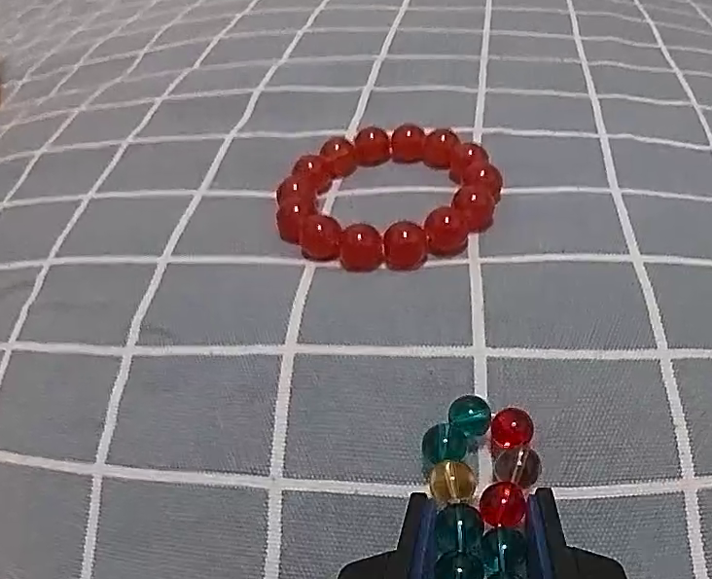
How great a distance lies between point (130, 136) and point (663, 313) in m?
0.23

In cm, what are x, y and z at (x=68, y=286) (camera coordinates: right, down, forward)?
(-10.0, -0.4, 19.1)

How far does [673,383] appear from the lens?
0.457 feet

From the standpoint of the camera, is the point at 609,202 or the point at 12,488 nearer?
the point at 12,488

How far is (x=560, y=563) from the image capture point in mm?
79

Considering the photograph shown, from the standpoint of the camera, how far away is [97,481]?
0.14m

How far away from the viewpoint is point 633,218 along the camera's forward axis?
0.604ft

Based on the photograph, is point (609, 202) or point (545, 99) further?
point (545, 99)

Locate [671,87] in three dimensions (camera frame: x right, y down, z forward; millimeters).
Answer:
(148, -105, 252)

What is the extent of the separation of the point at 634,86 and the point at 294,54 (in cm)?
17.0

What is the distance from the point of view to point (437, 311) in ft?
0.54

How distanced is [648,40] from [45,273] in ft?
1.05

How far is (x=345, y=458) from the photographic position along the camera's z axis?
139 mm

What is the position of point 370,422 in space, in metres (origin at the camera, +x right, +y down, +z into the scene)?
(0.003, 0.032, 0.144)

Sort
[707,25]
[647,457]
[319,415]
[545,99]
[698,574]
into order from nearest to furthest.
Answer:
[698,574] < [647,457] < [319,415] < [545,99] < [707,25]

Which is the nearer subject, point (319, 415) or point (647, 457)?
point (647, 457)

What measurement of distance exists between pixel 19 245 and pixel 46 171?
50 millimetres

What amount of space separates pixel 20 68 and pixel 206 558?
39.5cm

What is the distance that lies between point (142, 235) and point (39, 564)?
11.4 cm

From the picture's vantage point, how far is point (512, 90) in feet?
0.82

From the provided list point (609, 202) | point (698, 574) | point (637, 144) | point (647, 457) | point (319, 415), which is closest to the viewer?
point (698, 574)

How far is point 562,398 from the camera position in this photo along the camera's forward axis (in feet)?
0.46

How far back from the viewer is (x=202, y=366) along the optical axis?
16.2 cm
